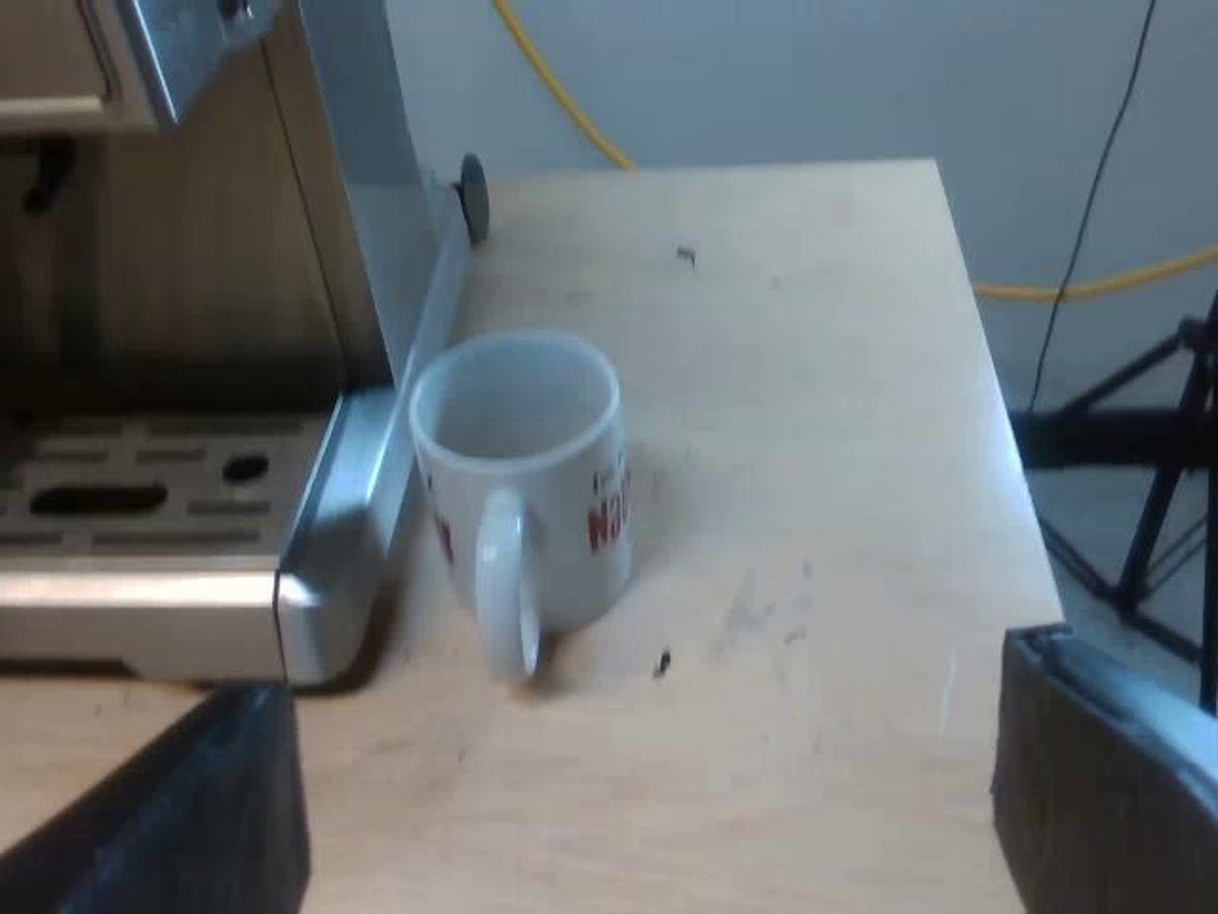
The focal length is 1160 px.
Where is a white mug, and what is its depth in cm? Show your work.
Position in the image: (518, 433)
Edge pixels: (499, 334), (562, 630)
Apparent size = √((562 − 499)² + (630 − 334)²) = 303 px
Actual size ≈ 12.5 cm
Distance = focal length × actual size / apparent size = 1160 × 12.5 / 303 = 47.9 cm
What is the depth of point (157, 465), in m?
0.49
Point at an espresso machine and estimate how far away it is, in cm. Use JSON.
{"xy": [235, 256], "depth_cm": 48.4}
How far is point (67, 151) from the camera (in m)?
0.45
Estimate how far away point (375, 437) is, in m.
0.50
